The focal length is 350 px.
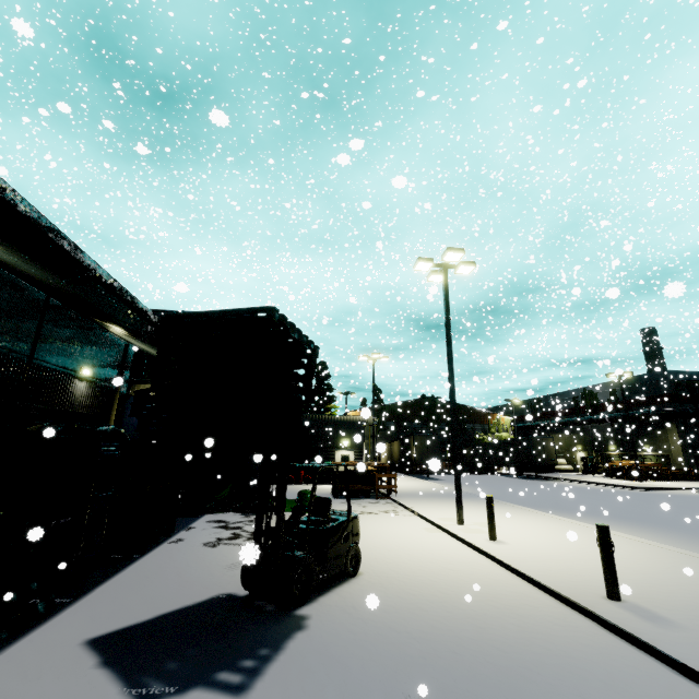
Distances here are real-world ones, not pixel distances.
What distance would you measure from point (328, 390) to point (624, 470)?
3297 centimetres

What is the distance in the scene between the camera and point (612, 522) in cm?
1411

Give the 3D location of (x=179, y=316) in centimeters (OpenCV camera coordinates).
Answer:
(-261, -51, 537)

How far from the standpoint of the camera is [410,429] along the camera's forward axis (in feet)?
162

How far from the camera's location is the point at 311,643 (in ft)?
15.5

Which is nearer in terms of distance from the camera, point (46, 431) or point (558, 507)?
point (46, 431)

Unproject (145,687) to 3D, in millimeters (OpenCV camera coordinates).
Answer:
(-2224, 3691, 3816)

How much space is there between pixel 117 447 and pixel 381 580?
656 centimetres

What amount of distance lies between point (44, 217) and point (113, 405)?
16059mm

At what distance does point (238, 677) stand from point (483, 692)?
9.00 ft

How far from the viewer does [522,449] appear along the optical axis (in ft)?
119

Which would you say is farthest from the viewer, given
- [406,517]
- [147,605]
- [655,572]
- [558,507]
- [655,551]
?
[558,507]

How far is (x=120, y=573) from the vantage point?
23.6 ft

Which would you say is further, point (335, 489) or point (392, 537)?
point (335, 489)

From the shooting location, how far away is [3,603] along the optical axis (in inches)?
190

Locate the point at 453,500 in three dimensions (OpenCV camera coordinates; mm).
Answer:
(5227, 7581, 17516)

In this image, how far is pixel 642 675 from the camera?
4176 mm

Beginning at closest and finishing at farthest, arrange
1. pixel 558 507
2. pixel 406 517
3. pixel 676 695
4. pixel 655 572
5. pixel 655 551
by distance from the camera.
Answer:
pixel 676 695 < pixel 655 572 < pixel 655 551 < pixel 406 517 < pixel 558 507

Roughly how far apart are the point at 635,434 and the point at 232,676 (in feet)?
161

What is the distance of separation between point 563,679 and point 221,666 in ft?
13.2

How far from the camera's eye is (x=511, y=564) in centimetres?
780

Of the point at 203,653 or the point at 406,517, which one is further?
the point at 406,517

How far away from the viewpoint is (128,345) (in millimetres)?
18875
